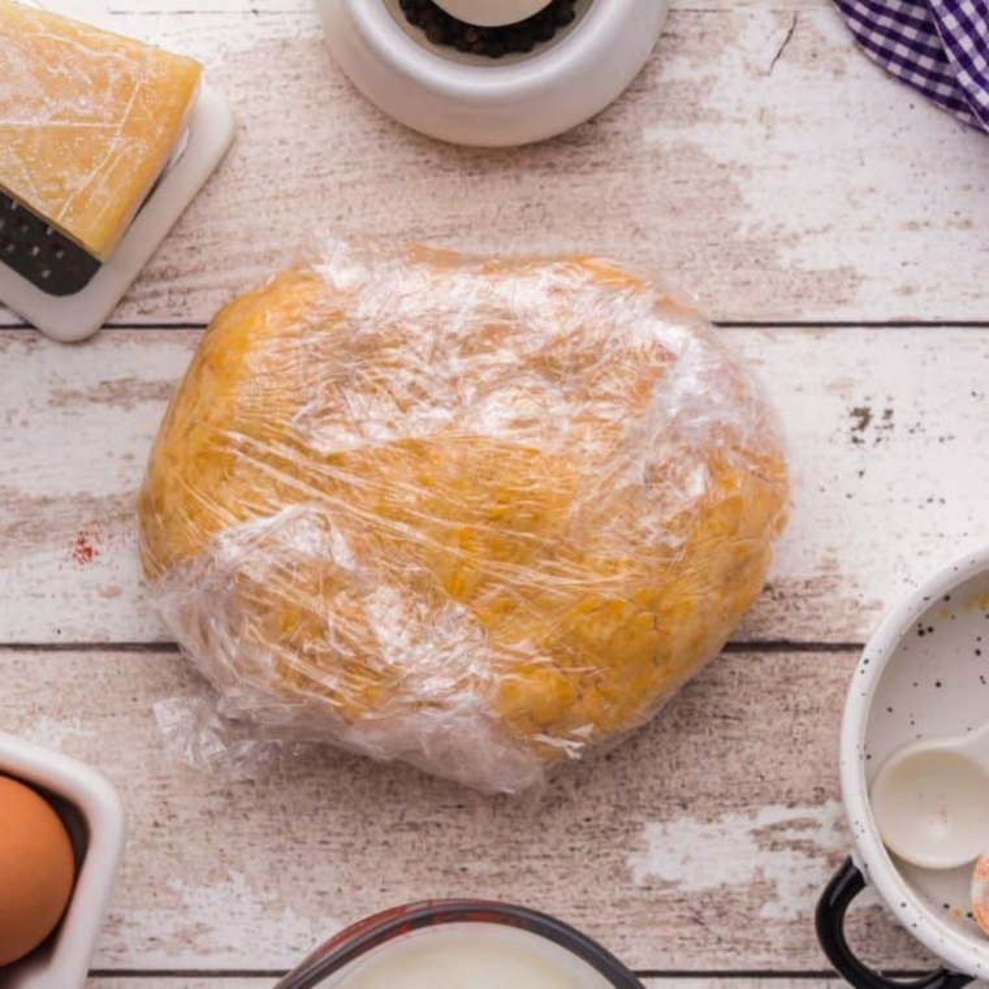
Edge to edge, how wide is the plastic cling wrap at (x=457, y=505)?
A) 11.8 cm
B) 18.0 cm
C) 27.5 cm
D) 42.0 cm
B
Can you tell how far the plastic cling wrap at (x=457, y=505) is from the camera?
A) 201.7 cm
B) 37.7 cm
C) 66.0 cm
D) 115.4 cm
C
